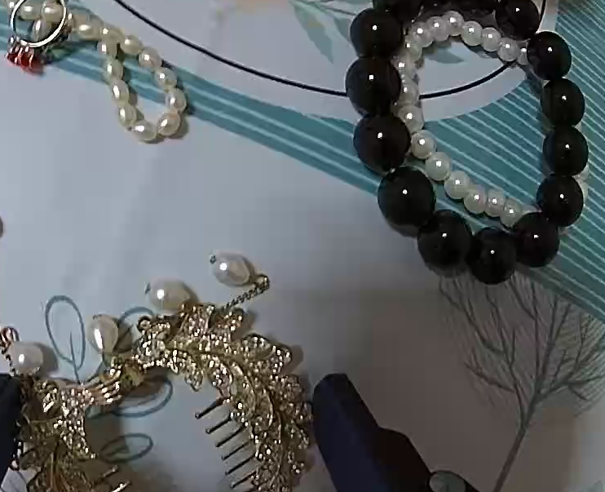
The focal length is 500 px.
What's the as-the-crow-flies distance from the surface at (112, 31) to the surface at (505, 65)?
Just about 10.5 cm.
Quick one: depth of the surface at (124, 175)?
Maybe 10.0 cm.
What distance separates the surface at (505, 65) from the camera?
It's about 12.9 cm away.
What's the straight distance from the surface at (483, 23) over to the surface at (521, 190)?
Somewhere around 4.6 cm.
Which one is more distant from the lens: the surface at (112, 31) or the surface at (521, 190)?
the surface at (521, 190)
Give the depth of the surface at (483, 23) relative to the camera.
12.4 cm from the camera.
